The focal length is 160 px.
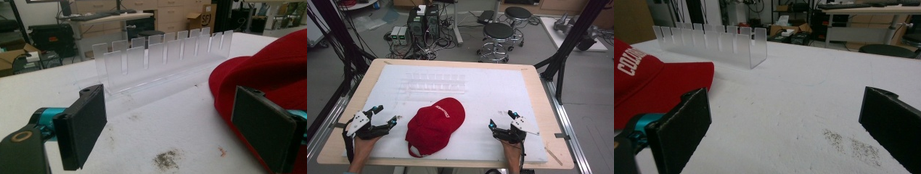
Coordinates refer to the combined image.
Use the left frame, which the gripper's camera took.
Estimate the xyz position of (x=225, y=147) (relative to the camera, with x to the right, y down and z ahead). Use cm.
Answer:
(7.3, 6.1, 16.6)

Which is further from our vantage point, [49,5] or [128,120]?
[49,5]

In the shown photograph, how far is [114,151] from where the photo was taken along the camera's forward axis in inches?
6.50

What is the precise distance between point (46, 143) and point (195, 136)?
0.16 m

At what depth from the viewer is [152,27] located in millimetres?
2679

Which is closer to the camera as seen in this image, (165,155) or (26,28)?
(165,155)

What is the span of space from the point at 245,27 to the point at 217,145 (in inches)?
133.92

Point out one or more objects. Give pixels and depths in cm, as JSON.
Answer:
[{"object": "cap", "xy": [271, 70], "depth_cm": 14.9}]

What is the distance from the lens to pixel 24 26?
2.36 m

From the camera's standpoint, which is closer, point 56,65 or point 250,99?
point 250,99

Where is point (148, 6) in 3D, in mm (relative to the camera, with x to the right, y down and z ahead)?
(-87, -1241, 2501)

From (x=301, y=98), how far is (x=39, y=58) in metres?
1.67

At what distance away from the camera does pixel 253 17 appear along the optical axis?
9.283ft

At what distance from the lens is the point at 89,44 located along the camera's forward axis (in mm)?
1741

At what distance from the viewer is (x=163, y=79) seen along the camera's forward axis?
0.31 metres

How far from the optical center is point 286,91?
5.22 inches

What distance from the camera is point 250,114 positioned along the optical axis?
0.09 m
